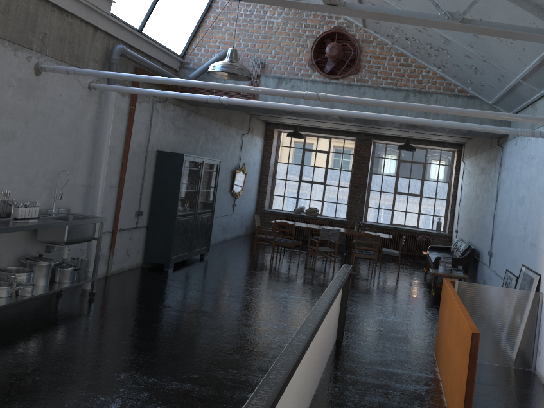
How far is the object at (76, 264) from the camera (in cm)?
826.6
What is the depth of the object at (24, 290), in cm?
693.2
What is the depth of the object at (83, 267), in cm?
824.8
